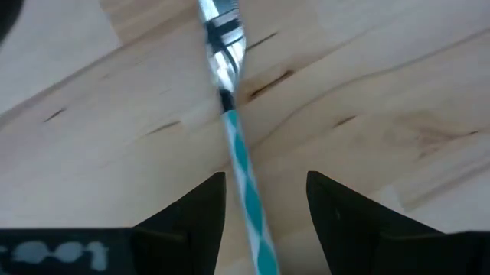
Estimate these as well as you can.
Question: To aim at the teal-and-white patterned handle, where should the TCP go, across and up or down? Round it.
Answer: left: 0 cm, down: 4 cm

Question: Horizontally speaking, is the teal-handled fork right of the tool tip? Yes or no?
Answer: no

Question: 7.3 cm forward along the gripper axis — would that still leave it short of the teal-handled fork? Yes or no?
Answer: no

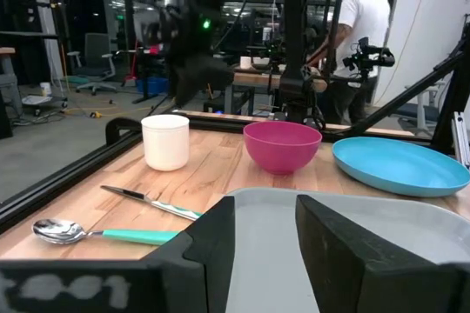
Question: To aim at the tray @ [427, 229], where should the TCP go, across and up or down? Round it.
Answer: right: 25 cm, down: 17 cm

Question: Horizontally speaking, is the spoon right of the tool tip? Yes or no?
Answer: no

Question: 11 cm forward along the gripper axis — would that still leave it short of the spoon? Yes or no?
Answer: yes

